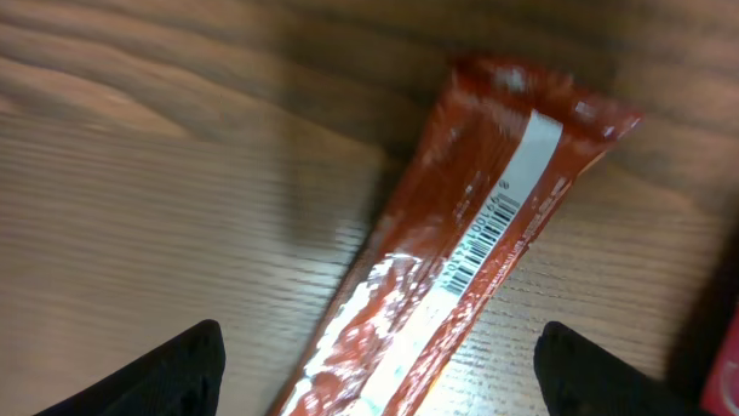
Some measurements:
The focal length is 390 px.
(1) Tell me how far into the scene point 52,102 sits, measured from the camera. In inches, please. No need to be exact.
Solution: 5
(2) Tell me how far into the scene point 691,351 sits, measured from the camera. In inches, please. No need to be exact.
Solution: 5
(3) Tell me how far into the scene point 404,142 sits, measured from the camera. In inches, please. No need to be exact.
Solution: 5
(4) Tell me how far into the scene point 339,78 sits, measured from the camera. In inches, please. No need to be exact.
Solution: 5
